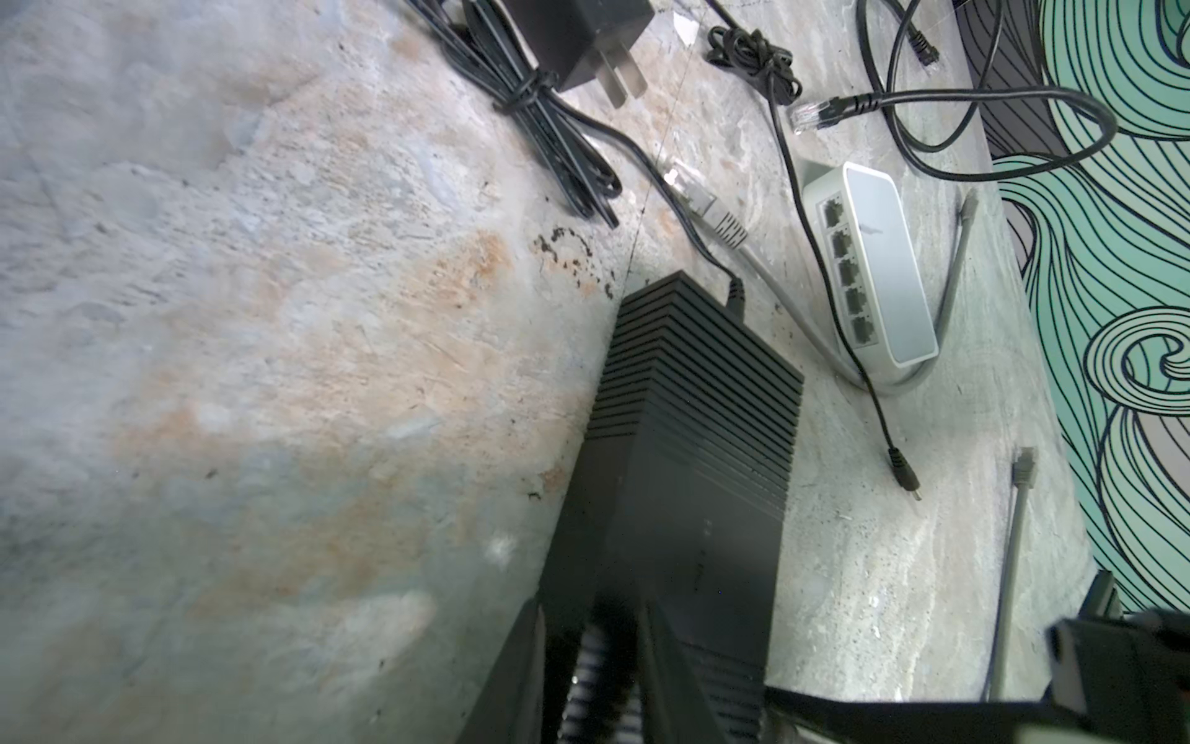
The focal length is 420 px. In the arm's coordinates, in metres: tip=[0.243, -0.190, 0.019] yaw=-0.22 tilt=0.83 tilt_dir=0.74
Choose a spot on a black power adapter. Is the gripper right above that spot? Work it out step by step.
Black power adapter: pixel (580, 31)
Spot straight below the gripper: (582, 624)
Gap right in the image: about 0.001 m
Gap up in the image: about 0.154 m
Image right, in the arm's axes = (cos(yaw), sin(yaw)) = (cos(-0.22), sin(-0.22)) = (0.976, -0.218)
Image up, in the arm's axes = (-sin(yaw), cos(yaw)) = (0.218, 0.976)
Move = gap right * image right + gap up * image up = 0.001 * (0.976, -0.218) + 0.154 * (0.218, 0.976) = (0.035, 0.150) m
New position = tip + move = (0.243, -0.190) + (0.035, 0.150) = (0.278, -0.040) m
Distance to move = sqrt(0.035^2 + 0.150^2) = 0.154 m
Lined up (within 0.02 m)? 0.154 >= 0.02, so no
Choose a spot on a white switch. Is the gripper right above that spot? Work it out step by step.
White switch: pixel (894, 276)
Spot straight below the gripper: (582, 624)
Gap right in the image: about 0.199 m
Gap up in the image: about 0.126 m
Image right, in the arm's axes = (cos(yaw), sin(yaw)) = (cos(-0.22), sin(-0.22)) = (0.976, -0.218)
Image up, in the arm's axes = (-sin(yaw), cos(yaw)) = (0.218, 0.976)
Move = gap right * image right + gap up * image up = 0.199 * (0.976, -0.218) + 0.126 * (0.218, 0.976) = (0.222, 0.080) m
New position = tip + move = (0.243, -0.190) + (0.222, 0.080) = (0.465, -0.110) m
Distance to move = sqrt(0.222^2 + 0.080^2) = 0.236 m
Lined up (within 0.02 m)? 0.236 >= 0.02, so no
